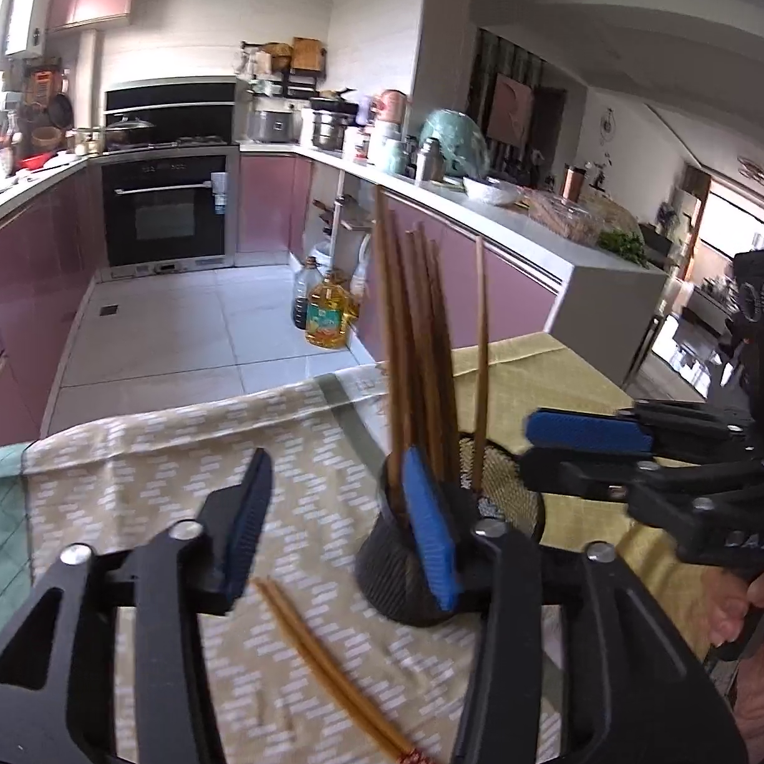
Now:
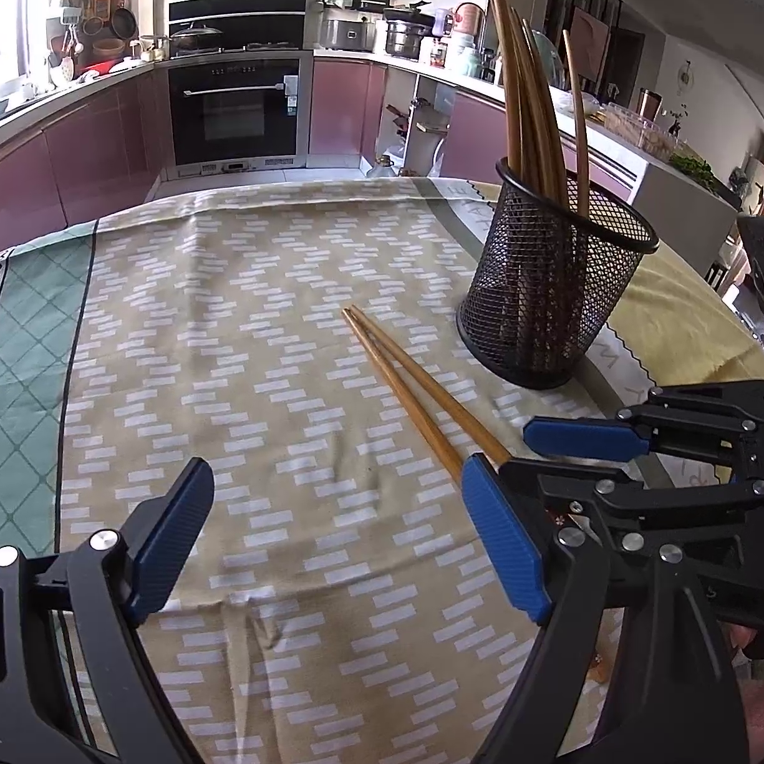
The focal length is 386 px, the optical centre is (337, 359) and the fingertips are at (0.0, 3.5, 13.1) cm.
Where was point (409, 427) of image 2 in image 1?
[313, 681]
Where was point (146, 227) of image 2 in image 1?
[67, 472]
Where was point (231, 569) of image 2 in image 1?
out of view
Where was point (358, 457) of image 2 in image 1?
[275, 709]
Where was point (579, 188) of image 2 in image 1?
[474, 446]
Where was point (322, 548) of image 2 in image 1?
out of view
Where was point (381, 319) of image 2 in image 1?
[286, 581]
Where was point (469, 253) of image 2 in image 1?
[373, 476]
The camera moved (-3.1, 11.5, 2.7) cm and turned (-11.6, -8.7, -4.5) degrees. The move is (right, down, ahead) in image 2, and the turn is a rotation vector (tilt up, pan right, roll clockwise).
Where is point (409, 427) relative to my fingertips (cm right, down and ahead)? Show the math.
In image 1: (313, 681)
Lens distortion: too large to triangulate
Depth ≈ 16.6 cm
Right of the camera = (x − centre x) × depth / focal length = (409 − 337) × 16.6 / 386 = 3.1 cm
Down from the camera = (y − centre y) × depth / focal length = (427 − 359) × 16.6 / 386 = 2.9 cm
Offset = (right, down, depth) − fingertips = (3.1, 2.9, 16.6) − (0.0, 3.5, 13.1) = (3.1, -0.6, 3.5) cm
If I closed now, would that point be between the fingertips? no
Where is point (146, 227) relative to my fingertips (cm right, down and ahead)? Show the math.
In image 1: (67, 472)
Lens distortion: too large to triangulate
Depth ≈ 24.4 cm
Right of the camera ≈ -13.9 cm
Down from the camera ≈ -9.5 cm
Offset = (right, down, depth) − fingertips = (-13.9, -9.5, 24.4) − (0.0, 3.5, 13.1) = (-13.9, -13.0, 11.3) cm
If I closed now, would that point be between the fingertips? no
